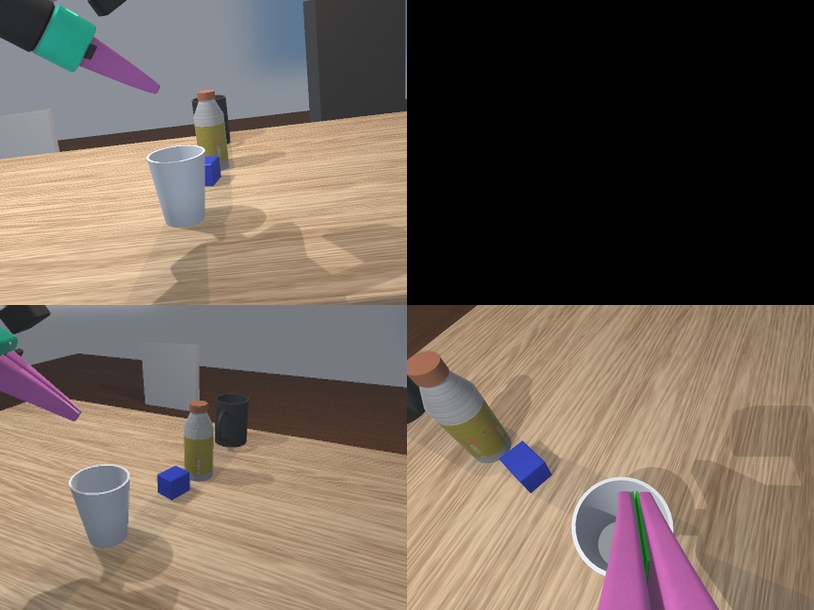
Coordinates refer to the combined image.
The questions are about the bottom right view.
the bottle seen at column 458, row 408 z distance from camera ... 9.0 inches.
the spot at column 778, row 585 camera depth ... 9.3 inches.
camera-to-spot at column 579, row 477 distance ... 11.7 inches.
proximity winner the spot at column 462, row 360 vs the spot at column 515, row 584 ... The spot at column 515, row 584.
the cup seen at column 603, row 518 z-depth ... 9.6 inches.
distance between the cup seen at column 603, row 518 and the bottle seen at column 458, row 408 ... 6.9 inches.
